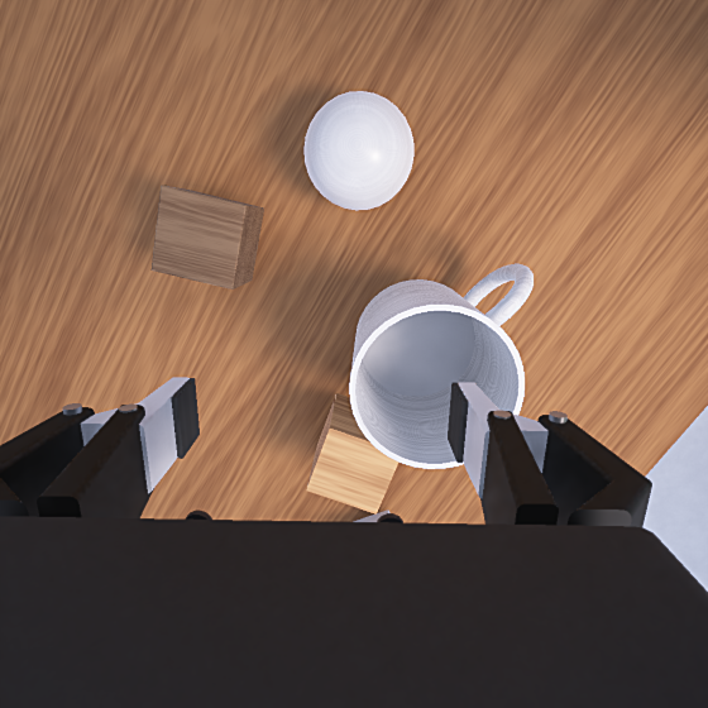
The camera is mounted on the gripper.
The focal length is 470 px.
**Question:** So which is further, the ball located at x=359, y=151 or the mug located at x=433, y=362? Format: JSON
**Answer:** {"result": "mug"}

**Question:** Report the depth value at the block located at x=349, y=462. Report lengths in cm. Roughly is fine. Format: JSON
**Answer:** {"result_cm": 31}

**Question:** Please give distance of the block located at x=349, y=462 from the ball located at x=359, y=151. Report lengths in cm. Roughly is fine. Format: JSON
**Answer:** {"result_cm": 19}

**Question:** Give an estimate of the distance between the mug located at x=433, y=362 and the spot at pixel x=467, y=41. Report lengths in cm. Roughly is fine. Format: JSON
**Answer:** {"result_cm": 21}

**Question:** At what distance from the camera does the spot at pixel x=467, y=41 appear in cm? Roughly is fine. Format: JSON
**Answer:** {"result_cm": 30}

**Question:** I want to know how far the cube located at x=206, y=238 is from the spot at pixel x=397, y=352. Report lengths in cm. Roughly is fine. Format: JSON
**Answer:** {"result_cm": 15}

